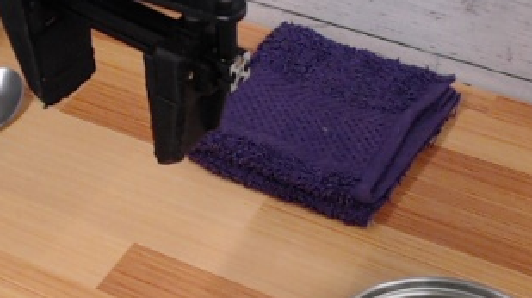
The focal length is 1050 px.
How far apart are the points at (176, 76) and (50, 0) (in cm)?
6.2
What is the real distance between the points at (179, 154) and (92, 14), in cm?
5.3
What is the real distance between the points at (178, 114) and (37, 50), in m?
0.064
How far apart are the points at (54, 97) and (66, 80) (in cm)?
0.8
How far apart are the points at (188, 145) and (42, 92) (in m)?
0.059
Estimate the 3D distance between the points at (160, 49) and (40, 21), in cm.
6.0
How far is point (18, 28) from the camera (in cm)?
34.8
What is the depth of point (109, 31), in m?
0.335
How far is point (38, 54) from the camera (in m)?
0.355
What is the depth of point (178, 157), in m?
0.342
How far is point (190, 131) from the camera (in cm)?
34.7
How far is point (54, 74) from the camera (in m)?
0.367
